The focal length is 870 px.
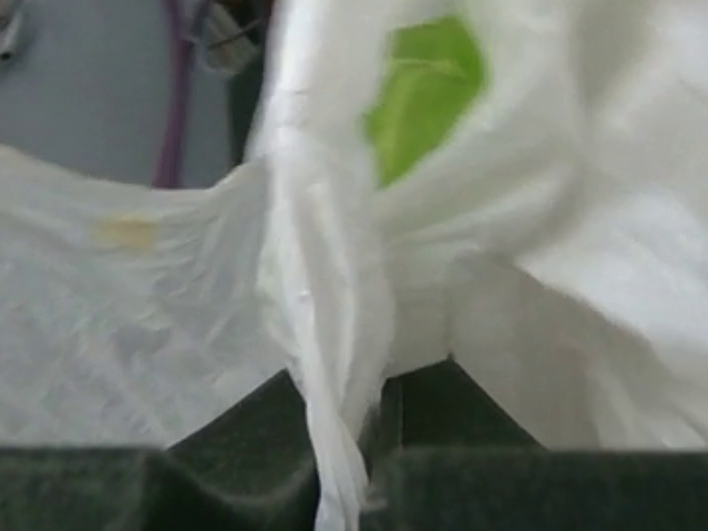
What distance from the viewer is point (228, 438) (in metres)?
0.084

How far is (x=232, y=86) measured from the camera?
0.464 m

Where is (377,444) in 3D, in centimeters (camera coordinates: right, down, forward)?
(0.2, 1.7, 8.5)

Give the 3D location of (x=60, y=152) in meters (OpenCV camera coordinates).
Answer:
(-0.202, -0.079, 0.612)

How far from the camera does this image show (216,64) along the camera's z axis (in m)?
0.484

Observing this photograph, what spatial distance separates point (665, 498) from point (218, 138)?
1.444ft

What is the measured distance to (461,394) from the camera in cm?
9.5

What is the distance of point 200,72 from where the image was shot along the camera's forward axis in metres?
0.495

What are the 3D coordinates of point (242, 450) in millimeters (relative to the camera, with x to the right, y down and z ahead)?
(-10, 16, 81)

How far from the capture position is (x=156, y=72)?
0.538m

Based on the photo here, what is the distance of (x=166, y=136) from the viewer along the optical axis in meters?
0.501

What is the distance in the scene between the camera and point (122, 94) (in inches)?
22.31

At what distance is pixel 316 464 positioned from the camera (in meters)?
0.076
